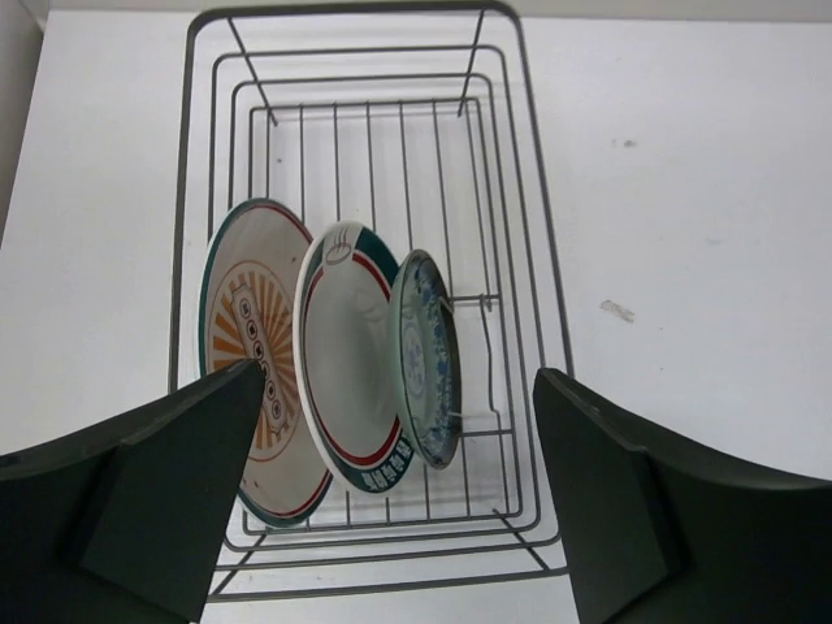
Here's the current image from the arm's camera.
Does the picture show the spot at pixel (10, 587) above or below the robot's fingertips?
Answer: Below
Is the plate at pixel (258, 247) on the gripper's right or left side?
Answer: Left
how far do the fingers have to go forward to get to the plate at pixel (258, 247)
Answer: Roughly 5.9 inches
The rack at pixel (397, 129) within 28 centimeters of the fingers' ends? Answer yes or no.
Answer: No
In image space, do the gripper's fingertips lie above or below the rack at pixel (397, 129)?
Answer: Below
